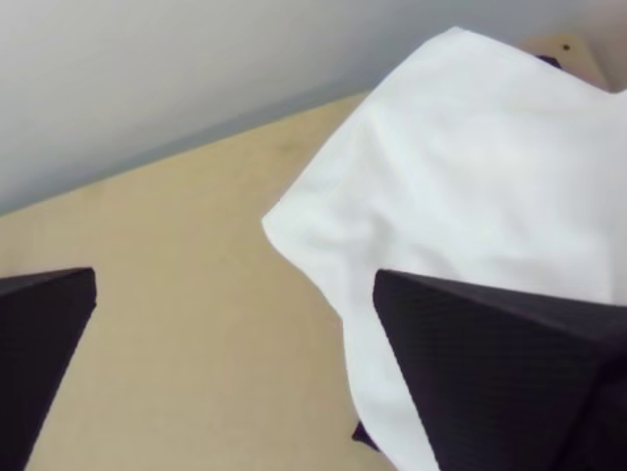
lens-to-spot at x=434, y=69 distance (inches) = 10.1
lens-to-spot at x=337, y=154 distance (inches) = 10.5
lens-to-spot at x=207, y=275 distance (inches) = 17.1
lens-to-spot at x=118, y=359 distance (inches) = 17.4
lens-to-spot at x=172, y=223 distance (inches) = 18.9
